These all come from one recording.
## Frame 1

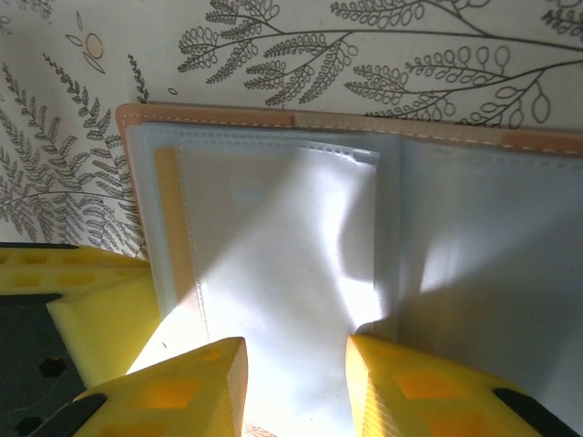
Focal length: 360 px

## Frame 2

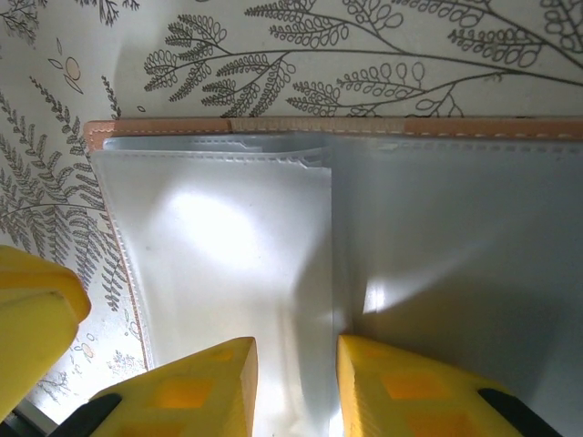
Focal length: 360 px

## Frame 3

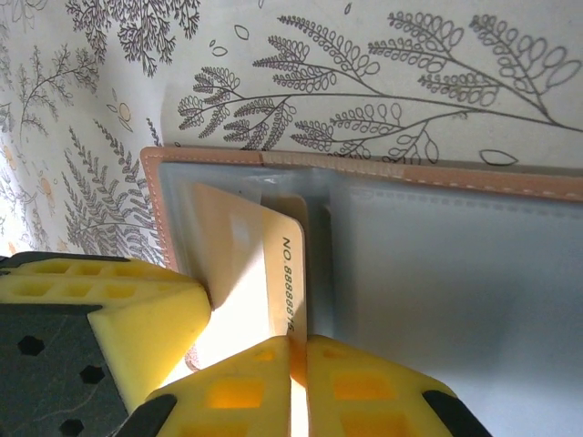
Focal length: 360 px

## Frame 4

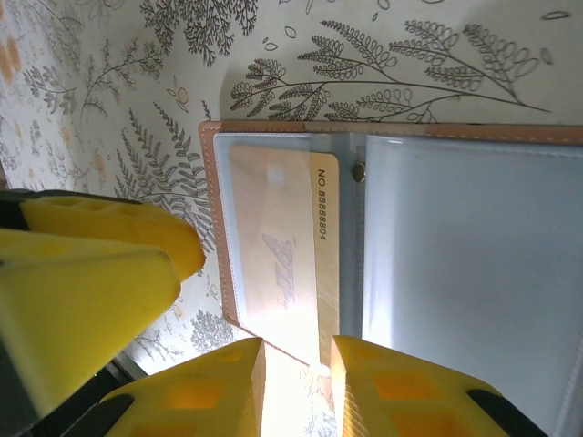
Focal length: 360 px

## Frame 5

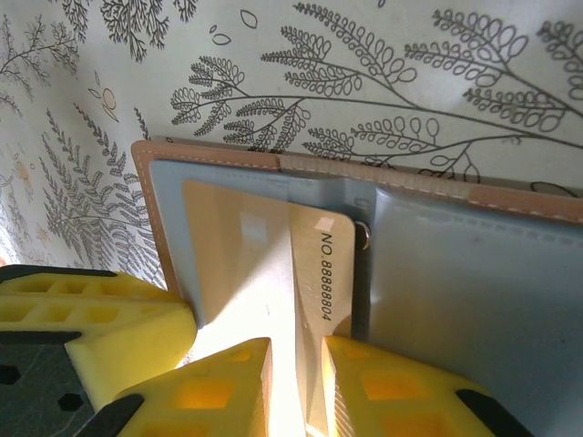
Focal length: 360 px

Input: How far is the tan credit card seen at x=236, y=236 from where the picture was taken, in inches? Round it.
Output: 4 inches.
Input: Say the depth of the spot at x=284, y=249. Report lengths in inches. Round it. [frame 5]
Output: 3 inches.
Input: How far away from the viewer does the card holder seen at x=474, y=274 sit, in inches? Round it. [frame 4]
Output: 4 inches.
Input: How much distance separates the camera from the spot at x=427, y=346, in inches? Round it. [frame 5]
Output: 3 inches.
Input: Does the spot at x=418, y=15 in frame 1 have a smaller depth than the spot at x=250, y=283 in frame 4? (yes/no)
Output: Yes.
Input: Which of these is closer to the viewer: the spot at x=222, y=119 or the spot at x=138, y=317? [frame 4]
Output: The spot at x=138, y=317.
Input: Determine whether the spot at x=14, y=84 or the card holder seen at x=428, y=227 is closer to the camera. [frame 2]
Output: The card holder seen at x=428, y=227.
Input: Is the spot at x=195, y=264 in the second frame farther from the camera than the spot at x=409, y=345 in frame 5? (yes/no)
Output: Yes.
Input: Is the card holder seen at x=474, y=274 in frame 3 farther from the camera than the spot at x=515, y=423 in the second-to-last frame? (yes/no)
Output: Yes.
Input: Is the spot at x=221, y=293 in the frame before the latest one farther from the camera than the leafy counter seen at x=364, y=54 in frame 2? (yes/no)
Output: Yes.
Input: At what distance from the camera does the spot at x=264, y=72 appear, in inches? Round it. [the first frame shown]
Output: 3 inches.
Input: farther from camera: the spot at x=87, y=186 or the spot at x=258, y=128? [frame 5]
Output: The spot at x=87, y=186.
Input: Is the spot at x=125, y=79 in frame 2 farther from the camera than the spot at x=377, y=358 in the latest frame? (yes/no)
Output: Yes.
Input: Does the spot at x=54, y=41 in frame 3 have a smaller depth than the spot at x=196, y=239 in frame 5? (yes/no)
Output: No.
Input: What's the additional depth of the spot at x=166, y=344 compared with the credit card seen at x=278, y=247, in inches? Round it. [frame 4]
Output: 5 inches.
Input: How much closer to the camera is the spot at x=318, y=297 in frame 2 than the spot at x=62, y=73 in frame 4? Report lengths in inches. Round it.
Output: 6 inches.
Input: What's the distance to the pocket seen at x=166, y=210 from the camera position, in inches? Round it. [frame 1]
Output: 4 inches.
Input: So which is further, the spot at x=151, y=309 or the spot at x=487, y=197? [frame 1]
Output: The spot at x=151, y=309.
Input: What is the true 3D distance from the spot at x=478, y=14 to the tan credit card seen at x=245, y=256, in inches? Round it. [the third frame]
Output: 3 inches.
